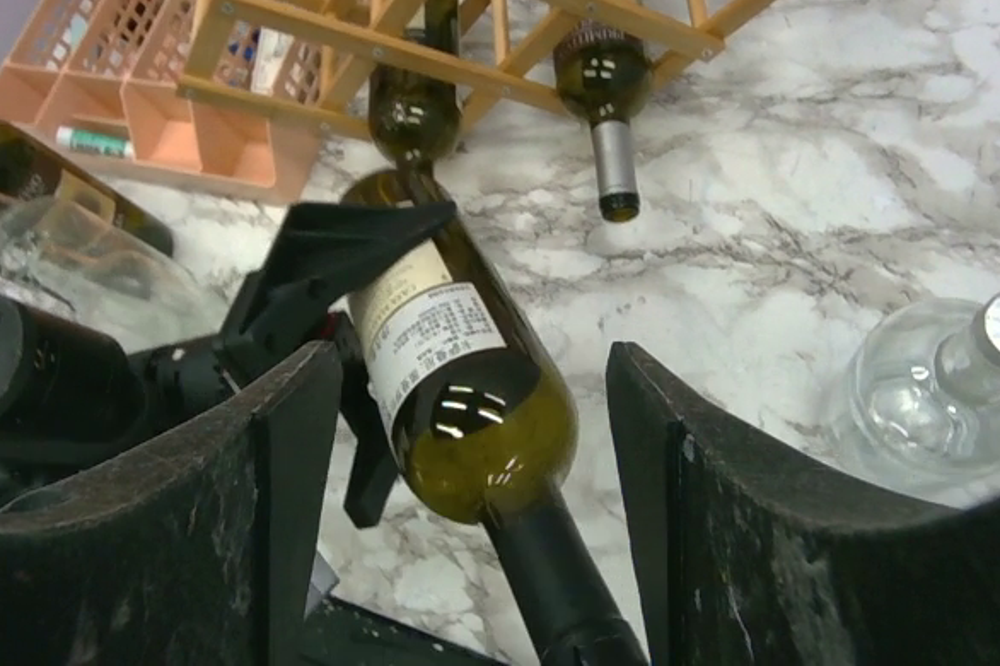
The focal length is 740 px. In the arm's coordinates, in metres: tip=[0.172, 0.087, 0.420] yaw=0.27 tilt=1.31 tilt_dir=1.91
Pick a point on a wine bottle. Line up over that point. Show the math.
Wine bottle: at (470, 391)
Where the gripper would land: (642, 526)
Offset right in the image ≈ -0.037 m
Offset up in the image ≈ 0.025 m
Image right, in the arm's axes = (cos(yaw), sin(yaw)) = (cos(0.27), sin(0.27)) = (0.964, 0.267)
Image up, in the arm's axes = (-sin(yaw), cos(yaw)) = (-0.267, 0.964)
Move = offset right * image right + offset up * image up = -0.037 * (0.964, 0.267) + 0.025 * (-0.267, 0.964) = (-0.042, 0.014) m
Goal = tip + move = (0.172, 0.087) + (-0.042, 0.014) = (0.130, 0.101) m
Distance to move = sqrt((-0.042)^2 + 0.014^2) = 0.044 m
Lined up to begin with (within 0.02 m)? 0.044 >= 0.02, so no
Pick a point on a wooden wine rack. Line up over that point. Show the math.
Wooden wine rack: at (350, 29)
Where the gripper would land: (642, 526)
Offset right in the image ≈ -0.156 m
Offset up in the image ≈ 0.310 m
Image right, in the arm's axes = (cos(yaw), sin(yaw)) = (cos(0.27), sin(0.27)) = (0.964, 0.267)
Image up, in the arm's axes = (-sin(yaw), cos(yaw)) = (-0.267, 0.964)
Move = offset right * image right + offset up * image up = -0.156 * (0.964, 0.267) + 0.310 * (-0.267, 0.964) = (-0.233, 0.257) m
Goal = tip + move = (0.172, 0.087) + (-0.233, 0.257) = (-0.061, 0.344) m
Distance to move = sqrt((-0.233)^2 + 0.257^2) = 0.347 m
Lined up to begin with (within 0.02 m)? 0.347 >= 0.02, so no
